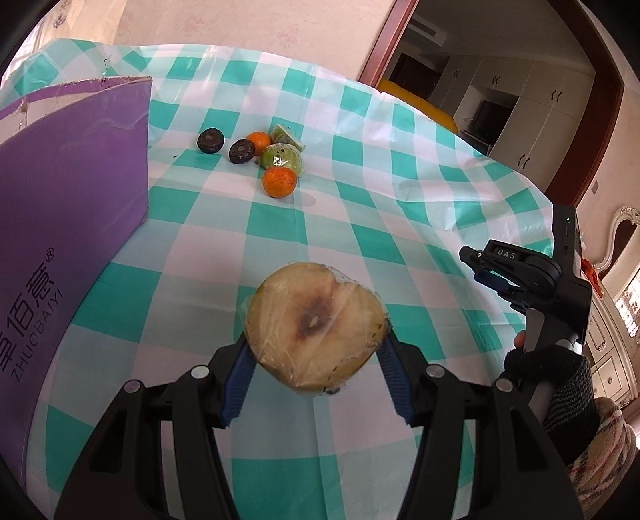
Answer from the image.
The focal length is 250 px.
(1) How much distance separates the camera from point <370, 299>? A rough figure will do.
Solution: roughly 11 cm
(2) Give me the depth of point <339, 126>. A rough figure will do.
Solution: roughly 40 cm
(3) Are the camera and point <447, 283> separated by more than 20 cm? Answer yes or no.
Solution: yes
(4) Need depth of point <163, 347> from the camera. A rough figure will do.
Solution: roughly 11 cm
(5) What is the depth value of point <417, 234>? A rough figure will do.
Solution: roughly 33 cm
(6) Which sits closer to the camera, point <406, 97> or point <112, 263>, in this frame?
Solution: point <112, 263>
